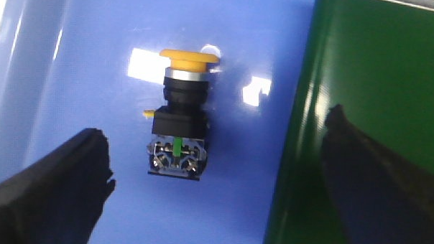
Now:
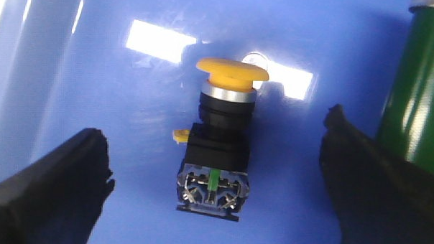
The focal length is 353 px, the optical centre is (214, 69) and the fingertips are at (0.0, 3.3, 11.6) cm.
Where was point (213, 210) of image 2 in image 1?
[178, 172]
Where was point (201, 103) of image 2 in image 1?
[165, 86]
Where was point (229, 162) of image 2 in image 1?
[189, 131]
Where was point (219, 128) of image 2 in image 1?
[179, 103]
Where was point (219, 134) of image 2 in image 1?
[179, 108]
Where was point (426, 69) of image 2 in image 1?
[323, 38]
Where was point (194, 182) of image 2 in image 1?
[162, 150]
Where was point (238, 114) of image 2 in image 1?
[194, 90]
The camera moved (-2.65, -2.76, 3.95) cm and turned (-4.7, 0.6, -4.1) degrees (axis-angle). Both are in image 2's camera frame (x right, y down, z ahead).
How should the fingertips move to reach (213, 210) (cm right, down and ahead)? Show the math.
In image 1: (178, 172)
Lens distortion: small
With the camera's turn undone = (178, 172) rotated by (4.7, -0.6, 4.1) degrees = (169, 138)
Disparity in y = 138 - 210 = -72 px
Pixels from centre = 138 - 69 = 69 px
Depth = (focal length × move down - pixels from centre × move ahead) / disparity = (353 × (-2.76) - 69 × 3.95) / (-72) = (-974.28 - 272.55) / (-72) = -1246.83 / (-72) = 17.3 cm
Right of the camera = (x - centre x) × depth / focal length = (213 - 214) × 17.3 / 353 = 0.0 cm
Down from the camera = (y - centre y) × depth / focal length = (210 - 69) × 17.3 / 353 = 6.9 cm
From the fingertips = (right, down, depth) - fingertips = (0.0, 6.9, 17.3) - (0.0, 3.3, 11.6) = (0.0, 3.6, 5.7) cm
Between the fingers? no
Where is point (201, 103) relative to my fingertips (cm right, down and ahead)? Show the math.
In image 1: (165, 86)
Lens distortion: small
With the camera's turn undone = (165, 86) rotated by (4.7, -0.6, 4.1) degrees = (161, 53)
Disparity in y = 53 - 103 = -50 px
Pixels from centre = 53 - 69 = -16 px
Depth = (focal length × move down - pixels from centre × move ahead) / disparity = (353 × (-2.76) - (-16) × 3.95) / (-50) = (-974.28 - (-63.2)) / (-50) = -911.08 / (-50) = 18.2 cm
Right of the camera = (x - centre x) × depth / focal length = (201 - 214) × 18.2 / 353 = -0.7 cm
Down from the camera = (y - centre y) × depth / focal length = (103 - 69) × 18.2 / 353 = 1.8 cm
From the fingertips = (right, down, depth) - fingertips = (-0.7, 1.8, 18.2) - (0.0, 3.3, 11.6) = (-0.7, -1.5, 6.6) cm
Between the fingers? no
